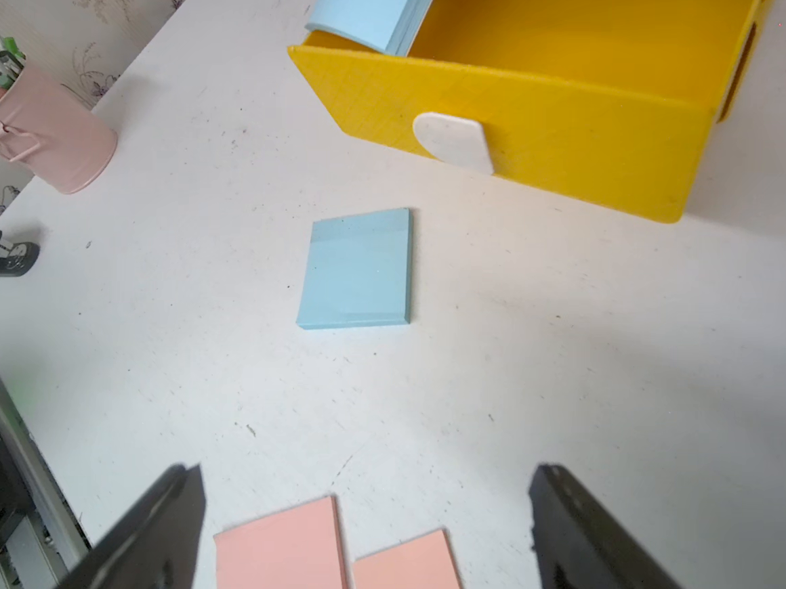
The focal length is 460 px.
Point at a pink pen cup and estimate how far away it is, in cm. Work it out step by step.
Position in the image: (42, 132)
Opposite edges: (19, 162), (73, 95)
Apparent span = √((73 − 19)² + (162 − 95)²) = 86 px
True span ≈ 8.5 cm
Depth = focal length × true span / apparent span = 460 × 8.5 / 86 = 45.5 cm
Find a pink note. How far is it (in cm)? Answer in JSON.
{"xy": [281, 580], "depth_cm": 24.4}
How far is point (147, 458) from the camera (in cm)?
31.3
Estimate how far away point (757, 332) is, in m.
0.217
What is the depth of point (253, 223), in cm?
38.0
